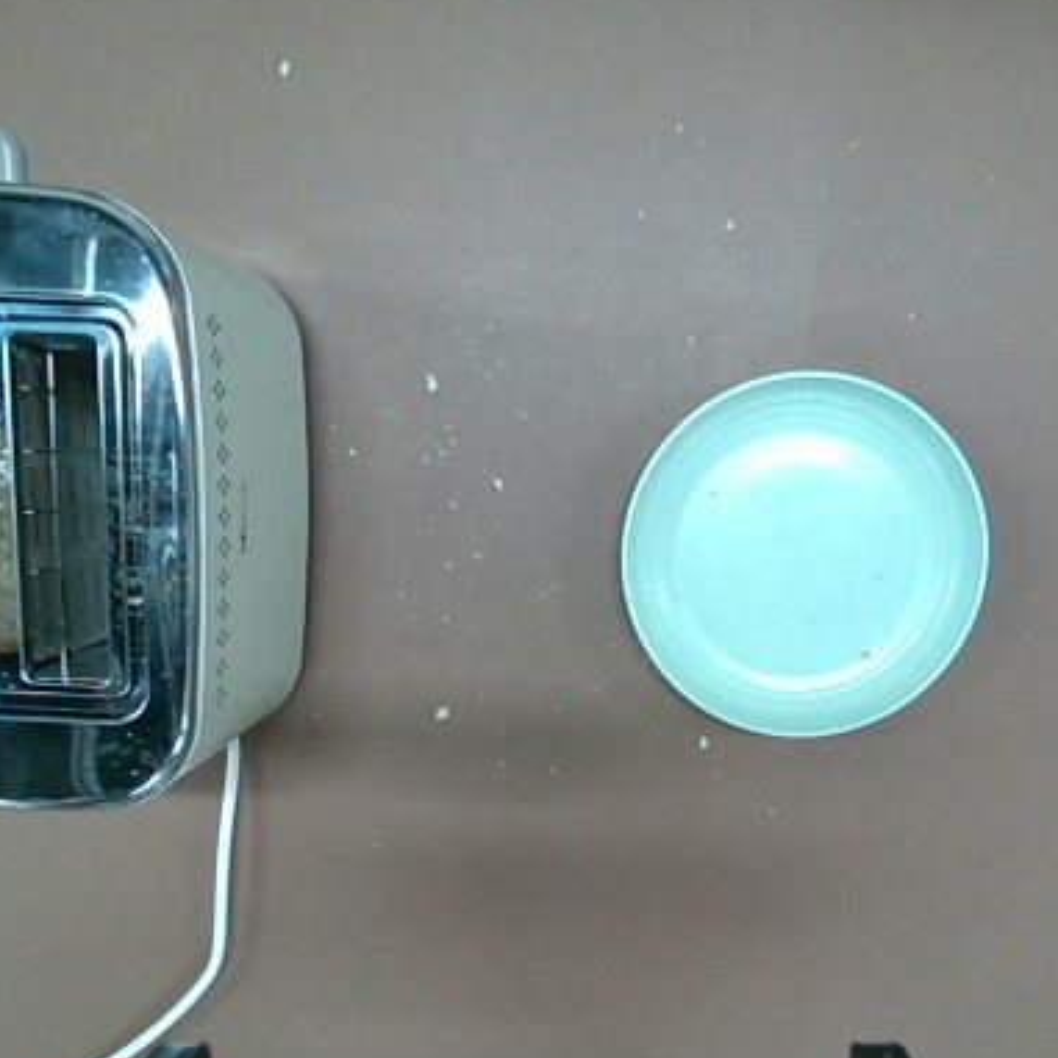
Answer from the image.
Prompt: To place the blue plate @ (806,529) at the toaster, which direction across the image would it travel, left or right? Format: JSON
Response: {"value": "left"}

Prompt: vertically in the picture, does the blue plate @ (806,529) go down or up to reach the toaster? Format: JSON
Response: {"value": "up"}

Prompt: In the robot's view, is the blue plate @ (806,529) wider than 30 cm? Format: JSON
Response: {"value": false}

